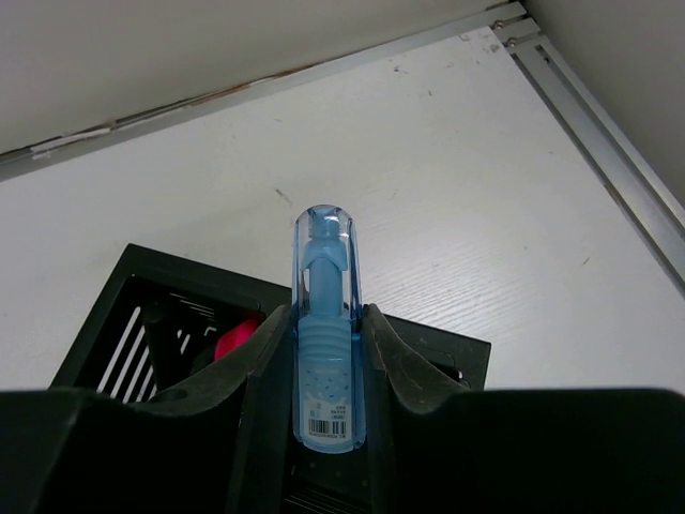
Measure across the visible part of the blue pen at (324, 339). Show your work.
Real size ≈ 7.9 cm
Edge pixels: (319, 206), (330, 452)
Apparent size = √((330 - 319)² + (452 - 206)²) = 246 px
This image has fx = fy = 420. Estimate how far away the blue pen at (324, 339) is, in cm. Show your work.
Depth = focal length × real size / apparent size = 420 × 7.9 / 246 = 13.5 cm
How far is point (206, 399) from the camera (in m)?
0.070
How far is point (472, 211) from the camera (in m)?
0.355
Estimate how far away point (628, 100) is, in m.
0.384
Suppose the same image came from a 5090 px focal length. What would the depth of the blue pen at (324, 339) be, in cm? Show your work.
Depth = focal length × real size / apparent size = 5090 × 7.9 / 246 = 163.5 cm
